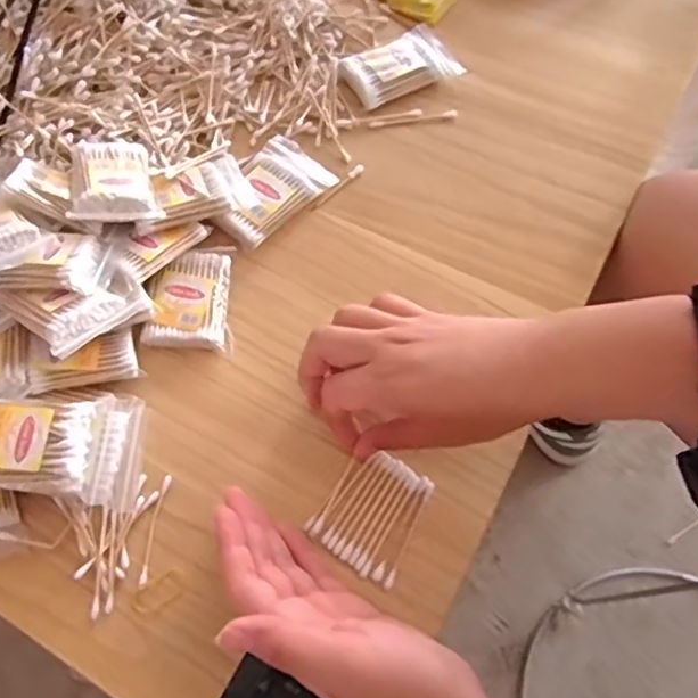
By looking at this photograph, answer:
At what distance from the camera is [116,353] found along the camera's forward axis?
0.462 m

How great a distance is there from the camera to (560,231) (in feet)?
1.833

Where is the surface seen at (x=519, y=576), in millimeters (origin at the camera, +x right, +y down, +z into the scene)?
(216, 296, 969)

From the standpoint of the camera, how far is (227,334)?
498 millimetres

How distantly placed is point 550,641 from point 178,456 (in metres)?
0.661

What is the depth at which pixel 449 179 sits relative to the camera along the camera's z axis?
570 millimetres

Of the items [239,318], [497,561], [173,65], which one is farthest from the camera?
[497,561]

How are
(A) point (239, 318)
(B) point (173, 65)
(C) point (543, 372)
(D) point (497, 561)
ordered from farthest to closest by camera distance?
1. (D) point (497, 561)
2. (B) point (173, 65)
3. (A) point (239, 318)
4. (C) point (543, 372)

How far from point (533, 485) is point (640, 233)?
557 mm

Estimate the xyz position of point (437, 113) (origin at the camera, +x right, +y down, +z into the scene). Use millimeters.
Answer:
(72, -198, 592)

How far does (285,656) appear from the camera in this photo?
335 millimetres

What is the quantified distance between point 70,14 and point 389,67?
0.270m

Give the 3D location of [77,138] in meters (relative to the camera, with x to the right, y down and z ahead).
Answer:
(-0.212, -0.165, 0.515)

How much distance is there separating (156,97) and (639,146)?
39.2 cm

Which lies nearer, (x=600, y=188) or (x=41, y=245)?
(x=41, y=245)

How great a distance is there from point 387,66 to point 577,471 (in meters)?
0.664

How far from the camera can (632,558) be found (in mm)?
998

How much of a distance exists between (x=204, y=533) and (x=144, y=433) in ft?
0.257

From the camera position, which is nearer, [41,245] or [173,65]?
[41,245]

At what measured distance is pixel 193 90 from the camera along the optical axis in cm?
55.7

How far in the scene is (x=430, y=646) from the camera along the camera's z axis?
0.347 m

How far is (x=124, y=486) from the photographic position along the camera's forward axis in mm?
433

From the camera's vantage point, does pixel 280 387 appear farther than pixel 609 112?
No
